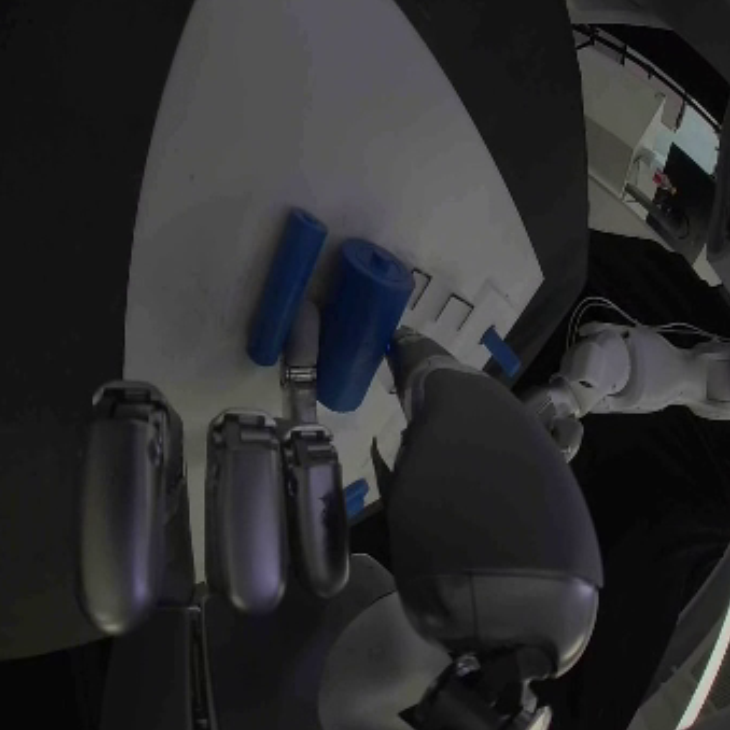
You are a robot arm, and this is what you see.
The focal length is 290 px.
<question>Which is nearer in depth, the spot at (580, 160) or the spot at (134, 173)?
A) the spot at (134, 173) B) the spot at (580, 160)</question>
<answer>A</answer>
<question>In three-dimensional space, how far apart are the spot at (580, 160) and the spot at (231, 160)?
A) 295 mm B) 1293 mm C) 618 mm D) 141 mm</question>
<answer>A</answer>
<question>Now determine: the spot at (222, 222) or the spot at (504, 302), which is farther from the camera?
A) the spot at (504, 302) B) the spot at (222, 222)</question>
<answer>A</answer>
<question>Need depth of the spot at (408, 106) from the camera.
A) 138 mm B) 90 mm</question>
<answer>B</answer>
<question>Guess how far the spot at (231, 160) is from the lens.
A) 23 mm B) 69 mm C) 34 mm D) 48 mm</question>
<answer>B</answer>
